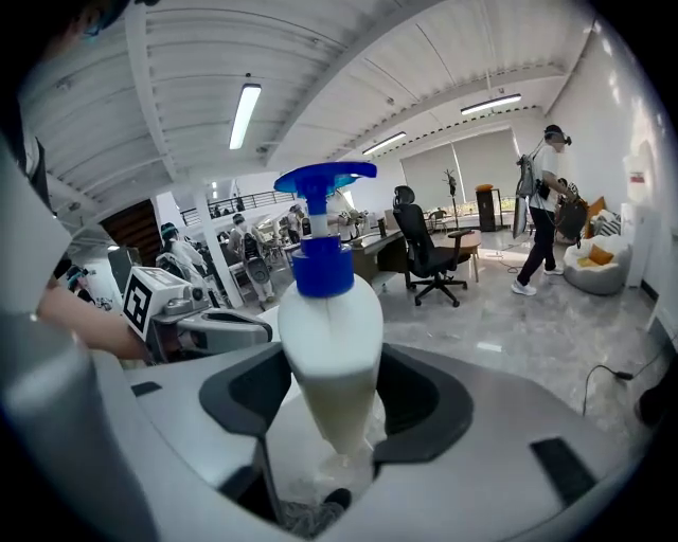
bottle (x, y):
x=328, y=328
